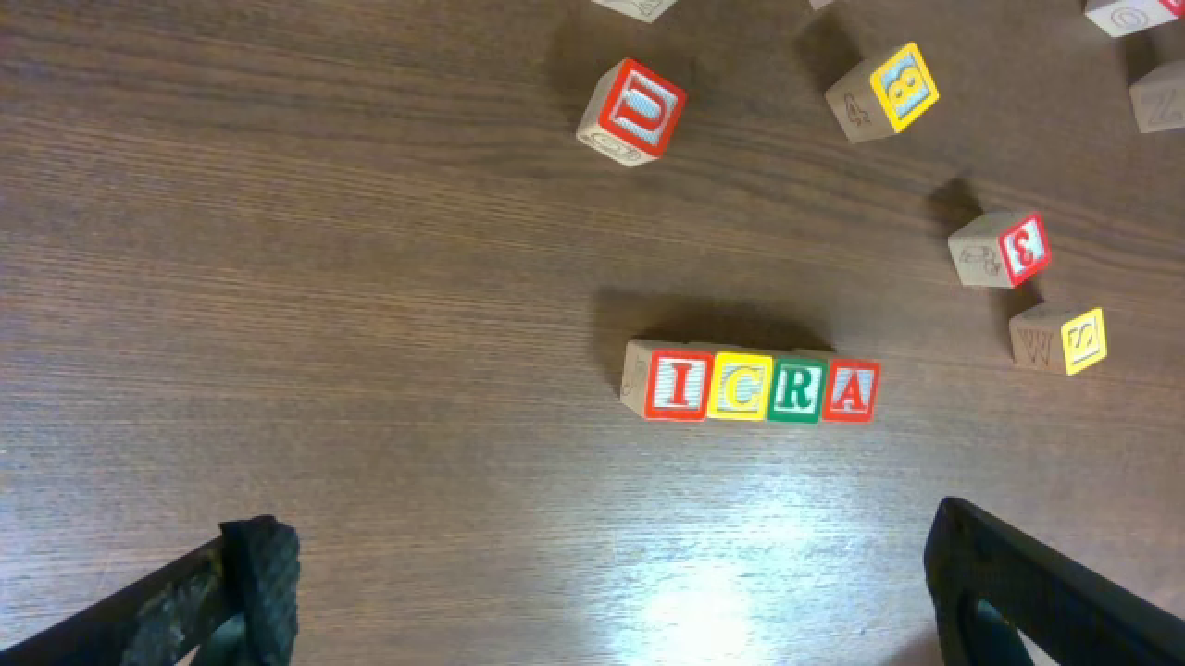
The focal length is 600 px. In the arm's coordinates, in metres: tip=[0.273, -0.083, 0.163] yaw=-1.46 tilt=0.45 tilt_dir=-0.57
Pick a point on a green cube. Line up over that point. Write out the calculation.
Green cube: at (800, 372)
Spot straight below the gripper: (472, 366)
Gap right in the image ≈ 0.145 m
Gap up in the image ≈ -0.004 m
Image right, in the arm's axes = (cos(yaw), sin(yaw)) = (cos(-1.46), sin(-1.46)) = (0.111, -0.994)
Image up, in the arm's axes = (-sin(yaw), cos(yaw)) = (0.994, 0.111)
Move = gap right × image right + gap up × image up = 0.145 × (0.111, -0.994) + (-0.004) × (0.994, 0.111) = (0.012, -0.145) m
Target = tip + move = (0.273, -0.083) + (0.012, -0.145) = (0.285, -0.228) m
Distance to move = √(0.012² + (-0.145)²) = 0.145 m
Lined up already (within 0.02 m)? 0.145 ≥ 0.02, so no
